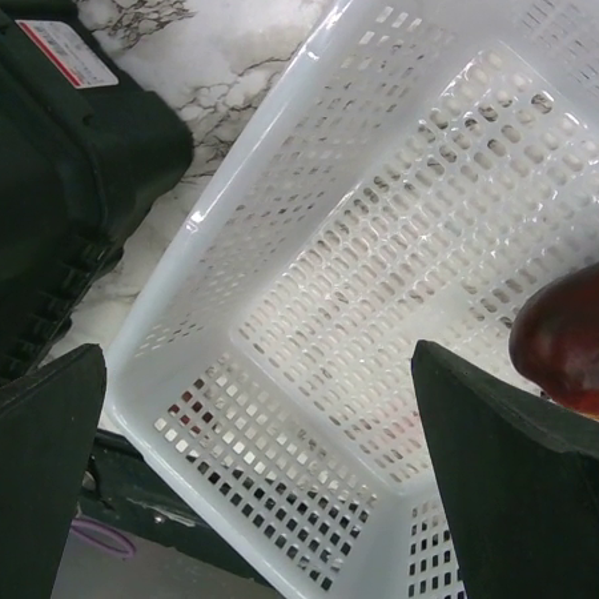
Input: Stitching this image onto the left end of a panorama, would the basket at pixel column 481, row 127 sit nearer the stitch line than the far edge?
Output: Yes.
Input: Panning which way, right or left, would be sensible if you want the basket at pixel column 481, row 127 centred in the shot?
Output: Right.
